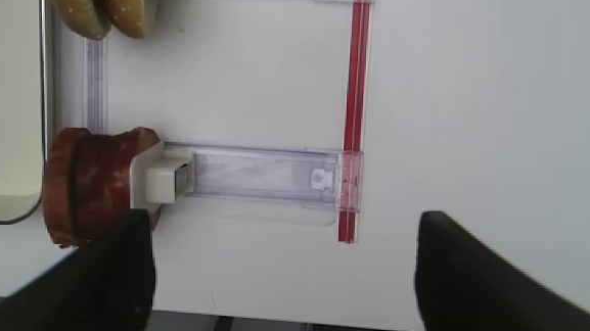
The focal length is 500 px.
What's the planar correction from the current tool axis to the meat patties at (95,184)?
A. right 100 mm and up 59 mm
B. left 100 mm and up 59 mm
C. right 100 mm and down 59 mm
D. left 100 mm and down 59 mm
D
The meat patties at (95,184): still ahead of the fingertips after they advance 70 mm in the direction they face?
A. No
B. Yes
B
